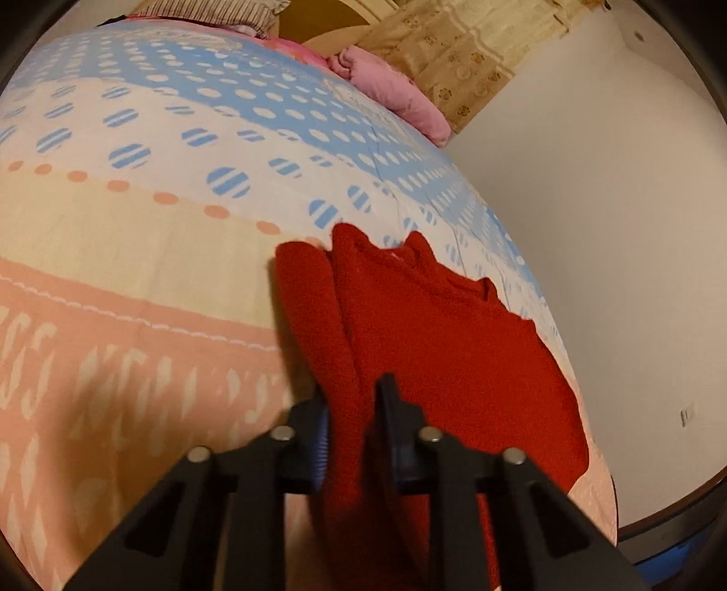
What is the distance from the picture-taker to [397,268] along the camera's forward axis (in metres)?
0.19

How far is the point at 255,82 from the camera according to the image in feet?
0.94

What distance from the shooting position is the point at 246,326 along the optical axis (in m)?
0.11

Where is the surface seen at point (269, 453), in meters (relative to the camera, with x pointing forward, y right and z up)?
(0.068, -0.024, -0.040)

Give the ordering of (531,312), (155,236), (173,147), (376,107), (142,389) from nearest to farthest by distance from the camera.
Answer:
(142,389) → (155,236) → (173,147) → (531,312) → (376,107)

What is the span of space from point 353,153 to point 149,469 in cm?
35.5

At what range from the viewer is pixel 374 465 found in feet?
0.31

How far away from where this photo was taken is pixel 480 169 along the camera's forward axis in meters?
1.60

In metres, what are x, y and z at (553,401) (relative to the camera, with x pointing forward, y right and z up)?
(0.251, 0.233, -0.107)

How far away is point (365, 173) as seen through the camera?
283mm

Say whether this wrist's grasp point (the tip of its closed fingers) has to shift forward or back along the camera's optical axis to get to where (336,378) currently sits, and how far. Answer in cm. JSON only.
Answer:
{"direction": "back", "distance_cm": 2.6}

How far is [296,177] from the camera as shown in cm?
19.4

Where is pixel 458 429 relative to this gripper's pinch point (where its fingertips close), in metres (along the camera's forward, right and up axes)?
(0.013, 0.061, -0.035)

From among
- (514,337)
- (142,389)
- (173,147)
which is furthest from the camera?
(514,337)

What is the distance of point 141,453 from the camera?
0.06 meters

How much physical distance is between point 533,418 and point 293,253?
0.24m

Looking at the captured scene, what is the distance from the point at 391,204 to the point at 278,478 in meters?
0.27

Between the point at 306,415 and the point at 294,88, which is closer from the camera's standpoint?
the point at 306,415

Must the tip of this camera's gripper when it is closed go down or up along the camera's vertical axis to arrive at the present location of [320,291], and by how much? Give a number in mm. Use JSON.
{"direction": "up", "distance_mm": 43}

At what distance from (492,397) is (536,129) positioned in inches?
75.67

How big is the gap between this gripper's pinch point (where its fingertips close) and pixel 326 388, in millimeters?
29

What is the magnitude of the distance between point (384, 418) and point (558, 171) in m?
1.82

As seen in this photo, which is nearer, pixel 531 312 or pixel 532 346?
pixel 532 346

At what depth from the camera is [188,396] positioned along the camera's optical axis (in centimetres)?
8.4

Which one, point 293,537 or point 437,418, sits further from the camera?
point 437,418

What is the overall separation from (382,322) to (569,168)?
1.77 m

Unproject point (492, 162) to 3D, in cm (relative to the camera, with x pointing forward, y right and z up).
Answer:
(152.0, 93.7, 100.0)
